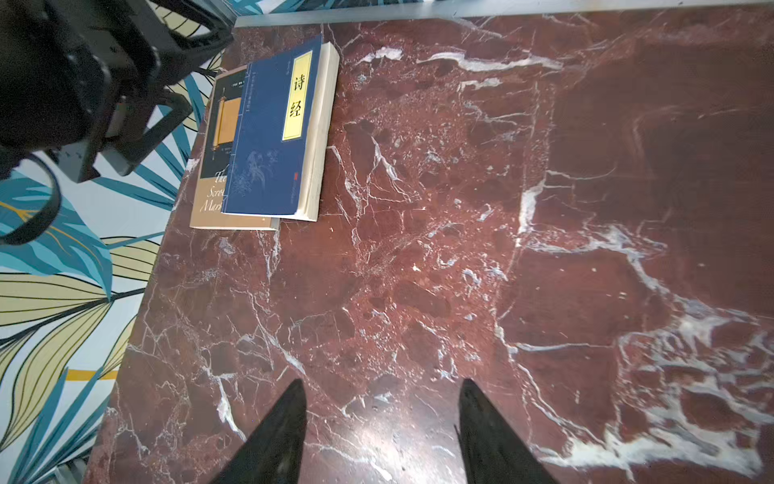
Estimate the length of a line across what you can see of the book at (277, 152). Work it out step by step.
Physical size ≈ 18.4 cm
Edges: (269, 216), (292, 49)
Size in the image = √((292 − 269)² + (216 − 49)²) = 169 px
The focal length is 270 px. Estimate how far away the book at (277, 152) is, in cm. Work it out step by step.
Distance = focal length × physical size ÷ size in the image = 270 × 18.4 ÷ 169 = 29.4 cm
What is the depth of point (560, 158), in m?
0.22
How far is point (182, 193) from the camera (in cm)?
41.0
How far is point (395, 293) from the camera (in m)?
0.26
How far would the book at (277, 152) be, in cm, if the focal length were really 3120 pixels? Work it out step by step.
Distance = focal length × physical size ÷ size in the image = 3120 × 18.4 ÷ 169 = 339.7 cm
